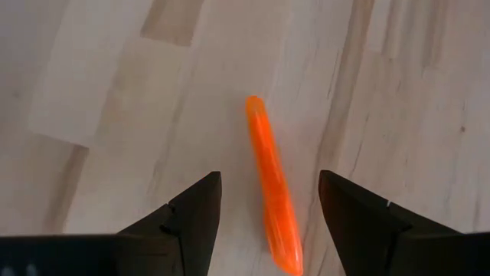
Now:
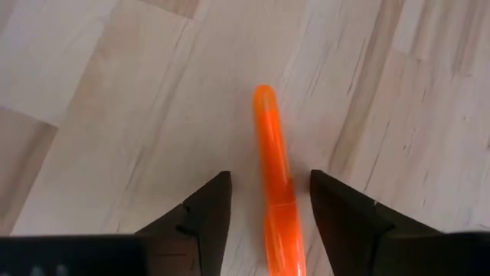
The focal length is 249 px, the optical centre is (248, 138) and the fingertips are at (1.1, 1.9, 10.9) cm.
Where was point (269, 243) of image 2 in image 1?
[269, 231]
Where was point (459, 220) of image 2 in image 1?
[440, 199]
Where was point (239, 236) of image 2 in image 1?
[243, 225]
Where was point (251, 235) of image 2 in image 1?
[254, 224]
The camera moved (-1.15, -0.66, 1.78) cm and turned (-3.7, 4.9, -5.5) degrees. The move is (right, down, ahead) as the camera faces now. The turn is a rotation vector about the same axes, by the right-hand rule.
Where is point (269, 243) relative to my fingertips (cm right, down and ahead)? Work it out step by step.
In image 1: (269, 231)
Lens distortion: small
Without the rotation = (269, 231) rotated by (3.7, -4.9, 5.5) degrees = (239, 213)
Parallax in x = 239 − 269 = -30 px
Pixels from centre = 239 − 248 = -9 px
Depth = (focal length × move right − pixels from centre × move ahead) ÷ parallax = (249 × (-1.15) − (-9) × 1.78) ÷ (-30) = (-286.35 − (-16.02)) ÷ (-30) = -270.33 ÷ (-30) = 9.0 cm
Right of the camera = (x − centre x) × depth ÷ focal length = (269 − 248) × 9.0 ÷ 249 = 0.8 cm
Down from the camera = (y − centre y) × depth ÷ focal length = (243 − 138) × 9.0 ÷ 249 = 3.8 cm
From the fingertips = (right, down, depth) − fingertips = (0.8, 3.8, 9.0) − (1.1, 1.9, 10.9) = (-0.3, 1.9, -1.9) cm
Would closing now pinch that exact spot? maybe
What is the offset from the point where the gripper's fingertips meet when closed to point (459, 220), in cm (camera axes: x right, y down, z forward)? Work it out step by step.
In image 1: (440, 199)
Lens distortion: small
Without the rotation = (440, 199) rotated by (3.7, -4.9, 5.5) degrees = (400, 195)
Parallax in x = 400 − 459 = -59 px
Pixels from centre = 400 − 248 = 152 px
Depth = (focal length × move right − pixels from centre × move ahead) ÷ parallax = (249 × (-1.15) − 152 × 1.78) ÷ (-59) = (-286.35 − 270.56) ÷ (-59) = -556.91 ÷ (-59) = 9.4 cm
Right of the camera = (x − centre x) × depth ÷ focal length = (459 − 248) × 9.4 ÷ 249 = 8.0 cm
Down from the camera = (y − centre y) × depth ÷ focal length = (220 − 138) × 9.4 ÷ 249 = 3.1 cm
From the fingertips = (right, down, depth) − fingertips = (8.0, 3.1, 9.4) − (1.1, 1.9, 10.9) = (6.9, 1.2, -1.5) cm
Would closing now pinch that exact spot? no
